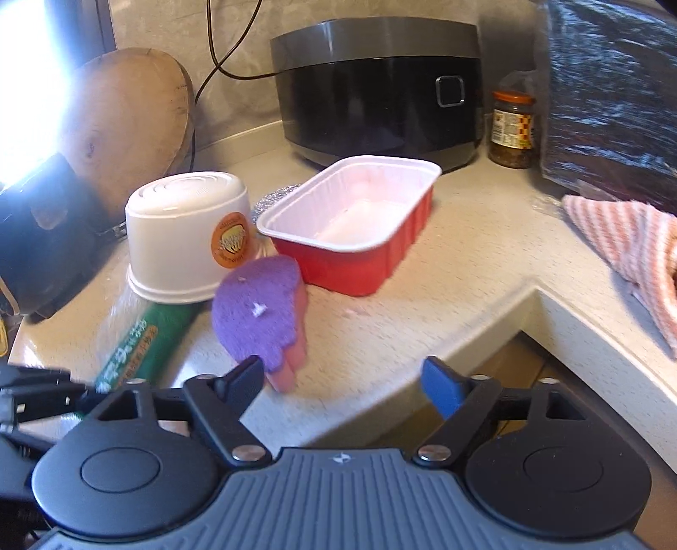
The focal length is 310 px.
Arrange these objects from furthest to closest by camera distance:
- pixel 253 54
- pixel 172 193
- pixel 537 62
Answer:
1. pixel 253 54
2. pixel 537 62
3. pixel 172 193

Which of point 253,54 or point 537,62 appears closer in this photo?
point 537,62

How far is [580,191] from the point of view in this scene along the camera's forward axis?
27.5cm

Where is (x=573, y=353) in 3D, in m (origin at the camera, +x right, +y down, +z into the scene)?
(0.194, 0.057, 0.209)

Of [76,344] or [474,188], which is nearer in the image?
[76,344]

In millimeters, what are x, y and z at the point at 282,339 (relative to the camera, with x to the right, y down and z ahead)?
(-37, 33, 188)

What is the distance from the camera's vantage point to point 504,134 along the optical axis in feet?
1.300

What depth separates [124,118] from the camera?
0.380 meters

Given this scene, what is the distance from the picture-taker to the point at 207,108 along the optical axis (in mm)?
530

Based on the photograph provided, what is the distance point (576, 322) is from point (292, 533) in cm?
25.3

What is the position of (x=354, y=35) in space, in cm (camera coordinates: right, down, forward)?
(1.3, -28.6, 27.7)

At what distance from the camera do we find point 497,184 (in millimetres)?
384

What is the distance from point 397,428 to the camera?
0.693 feet

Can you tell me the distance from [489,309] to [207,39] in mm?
673

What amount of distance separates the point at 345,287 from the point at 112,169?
1.531 feet

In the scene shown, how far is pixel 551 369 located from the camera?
0.259 metres

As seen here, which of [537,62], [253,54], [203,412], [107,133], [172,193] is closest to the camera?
[203,412]

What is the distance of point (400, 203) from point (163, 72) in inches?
17.70

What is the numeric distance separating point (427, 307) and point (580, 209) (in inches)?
8.50

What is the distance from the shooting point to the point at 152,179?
0.431 metres

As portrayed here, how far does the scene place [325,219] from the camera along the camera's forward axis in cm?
33.1

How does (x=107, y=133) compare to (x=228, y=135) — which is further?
(x=228, y=135)

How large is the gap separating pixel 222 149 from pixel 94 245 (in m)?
0.342
